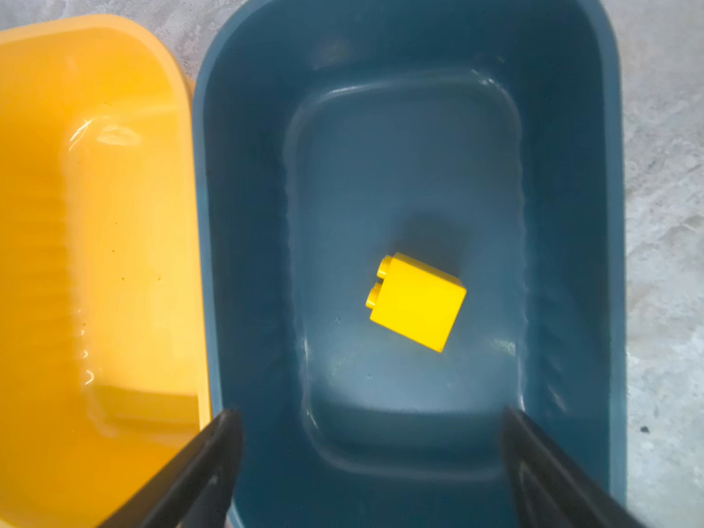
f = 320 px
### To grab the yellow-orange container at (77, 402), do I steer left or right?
left

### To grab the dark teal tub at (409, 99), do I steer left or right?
right

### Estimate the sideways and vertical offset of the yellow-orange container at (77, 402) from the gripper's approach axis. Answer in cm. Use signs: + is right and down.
-20.8, 10.7

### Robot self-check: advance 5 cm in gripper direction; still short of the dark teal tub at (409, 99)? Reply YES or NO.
YES.

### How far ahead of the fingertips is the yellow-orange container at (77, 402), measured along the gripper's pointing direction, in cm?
9.5

